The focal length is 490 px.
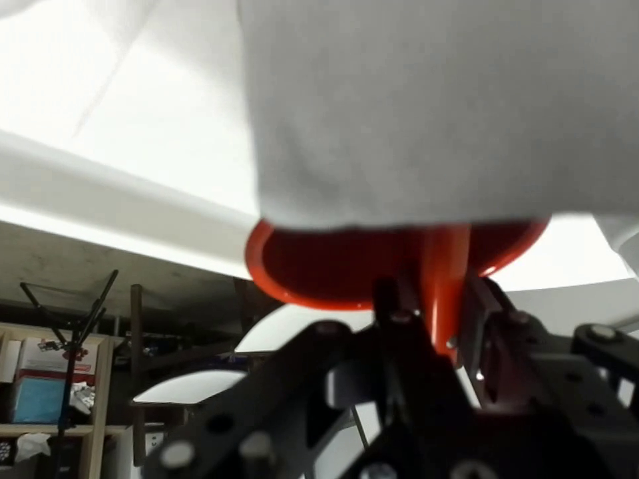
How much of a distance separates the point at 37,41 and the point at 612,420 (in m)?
0.18

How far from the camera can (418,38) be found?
0.196ft

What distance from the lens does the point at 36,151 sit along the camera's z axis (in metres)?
0.21

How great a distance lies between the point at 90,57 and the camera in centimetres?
16.8

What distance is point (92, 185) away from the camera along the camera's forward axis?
229 mm

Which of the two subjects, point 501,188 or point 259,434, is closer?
point 501,188

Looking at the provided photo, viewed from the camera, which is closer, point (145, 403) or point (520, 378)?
point (520, 378)

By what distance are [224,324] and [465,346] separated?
7.531 feet

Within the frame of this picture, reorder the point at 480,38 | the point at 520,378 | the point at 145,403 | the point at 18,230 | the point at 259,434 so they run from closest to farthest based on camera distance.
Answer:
the point at 480,38 → the point at 259,434 → the point at 520,378 → the point at 18,230 → the point at 145,403

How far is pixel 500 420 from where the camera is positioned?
0.299 feet

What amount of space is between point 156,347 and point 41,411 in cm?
45.8

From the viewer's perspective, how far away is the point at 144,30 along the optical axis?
162 millimetres

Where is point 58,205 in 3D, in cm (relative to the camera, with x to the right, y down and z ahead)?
(-11.4, -1.5, 22.0)

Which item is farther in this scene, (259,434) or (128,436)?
(128,436)

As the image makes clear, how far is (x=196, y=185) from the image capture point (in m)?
0.25

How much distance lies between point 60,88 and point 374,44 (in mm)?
159

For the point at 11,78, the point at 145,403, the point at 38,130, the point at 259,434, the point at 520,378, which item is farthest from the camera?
the point at 145,403

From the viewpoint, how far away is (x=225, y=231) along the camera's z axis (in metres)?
0.27

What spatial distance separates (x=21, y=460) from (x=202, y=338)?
799 mm

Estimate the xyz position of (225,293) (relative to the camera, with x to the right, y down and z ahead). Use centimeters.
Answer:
(-39.9, 23.1, 209.1)

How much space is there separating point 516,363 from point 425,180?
7.4 centimetres

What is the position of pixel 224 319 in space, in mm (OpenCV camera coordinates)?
(-446, 378, 2319)

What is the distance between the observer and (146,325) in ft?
7.43
